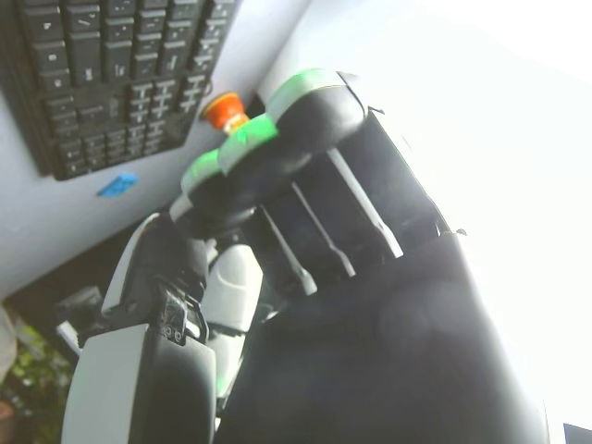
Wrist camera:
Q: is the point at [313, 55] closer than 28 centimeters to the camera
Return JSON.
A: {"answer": false}
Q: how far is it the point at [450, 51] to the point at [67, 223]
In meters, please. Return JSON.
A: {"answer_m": 0.591}
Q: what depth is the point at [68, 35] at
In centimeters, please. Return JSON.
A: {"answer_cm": 17.1}
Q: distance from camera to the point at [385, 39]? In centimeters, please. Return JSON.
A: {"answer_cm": 37.7}
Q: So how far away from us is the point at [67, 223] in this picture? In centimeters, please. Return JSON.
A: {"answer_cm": 47.0}
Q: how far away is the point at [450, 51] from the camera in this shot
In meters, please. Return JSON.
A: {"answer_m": 0.355}
